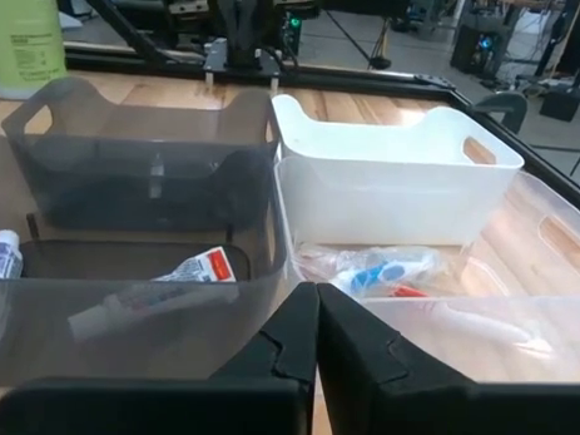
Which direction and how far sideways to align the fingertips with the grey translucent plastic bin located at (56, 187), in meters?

0.174 to the left

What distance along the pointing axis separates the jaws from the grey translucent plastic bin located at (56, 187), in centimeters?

18.7

